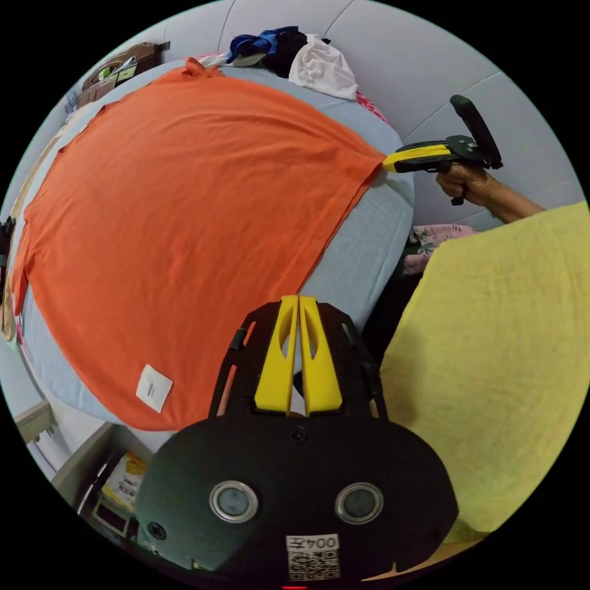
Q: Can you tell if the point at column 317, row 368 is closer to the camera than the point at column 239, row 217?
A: Yes
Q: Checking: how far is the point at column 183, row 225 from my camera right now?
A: 227 mm
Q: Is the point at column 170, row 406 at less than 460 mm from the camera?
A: Yes
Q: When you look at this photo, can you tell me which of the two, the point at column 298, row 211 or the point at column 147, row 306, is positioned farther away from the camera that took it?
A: The point at column 298, row 211
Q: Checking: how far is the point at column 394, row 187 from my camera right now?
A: 403 mm
